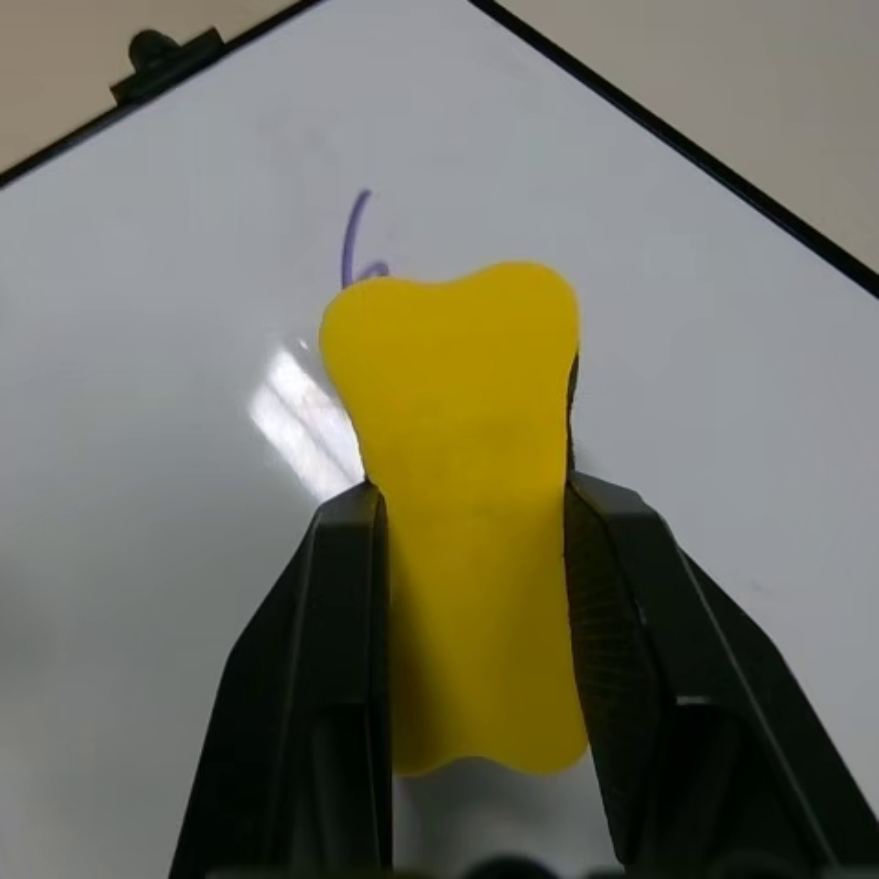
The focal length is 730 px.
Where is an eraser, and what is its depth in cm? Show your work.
Pixel: (460, 497)
Edge pixels: (448, 280), (456, 756)
Size in pixels = sqrt((456 - 448)^2 + (756 - 280)^2) = 476 px
Physical size ≈ 6.4 cm
Distance = focal length * physical size / size in pixels = 730 * 6.4 / 476 = 9.8 cm
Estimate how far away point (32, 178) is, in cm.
18.2
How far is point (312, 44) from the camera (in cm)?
19.6
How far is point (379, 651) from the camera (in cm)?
6.8
